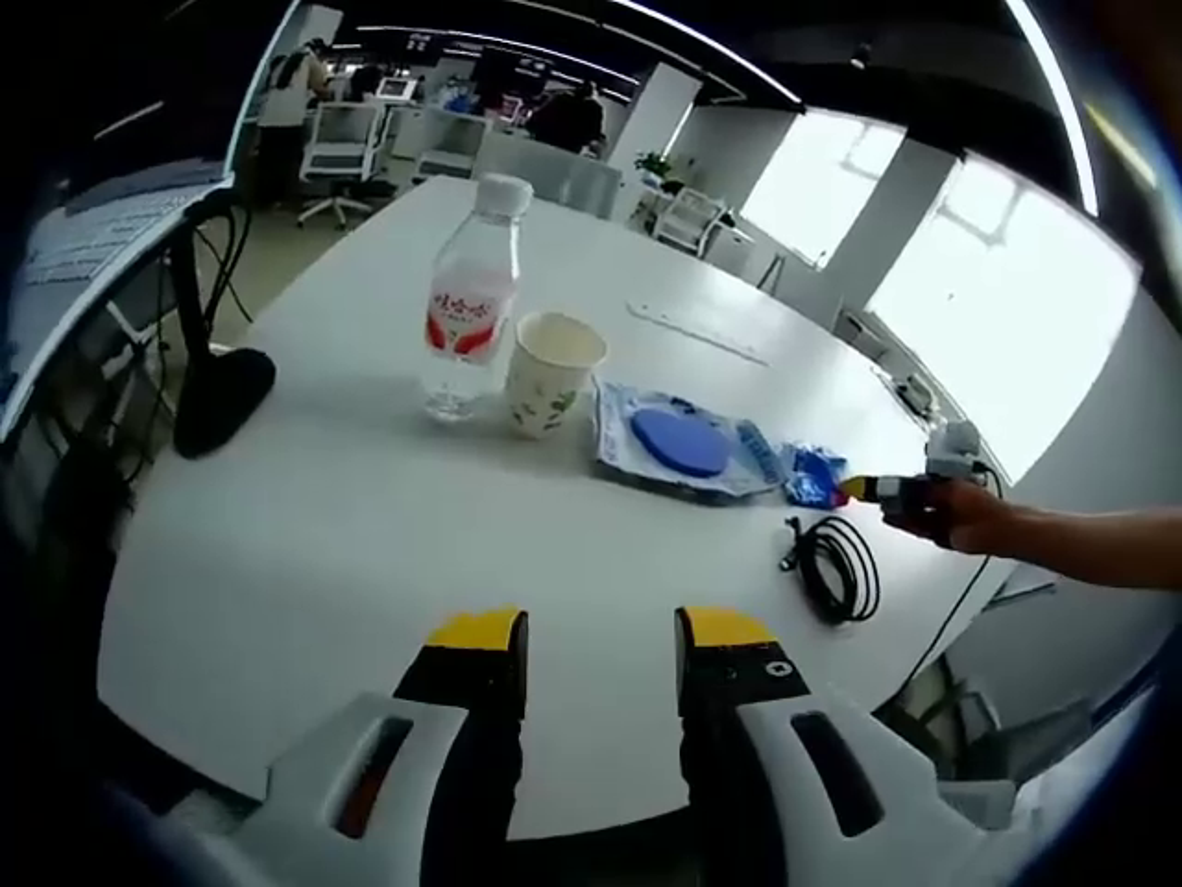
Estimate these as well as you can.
* **real length of the paper cup:** 0.092 metres
* **the paper cup width:** 0.052 metres
